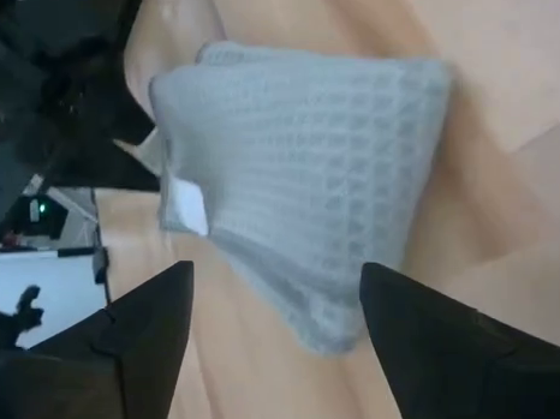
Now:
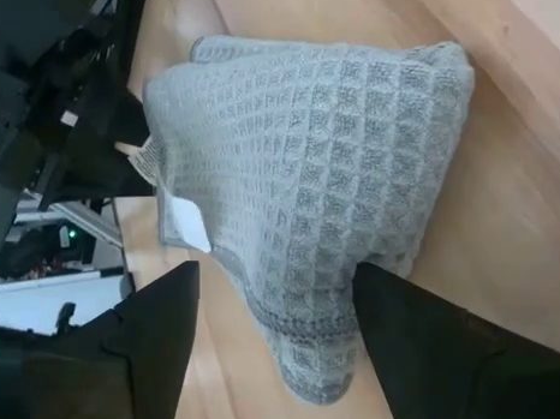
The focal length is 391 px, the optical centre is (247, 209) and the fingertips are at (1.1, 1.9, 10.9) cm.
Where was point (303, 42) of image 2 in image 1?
[305, 51]
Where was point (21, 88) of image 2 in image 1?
[41, 78]
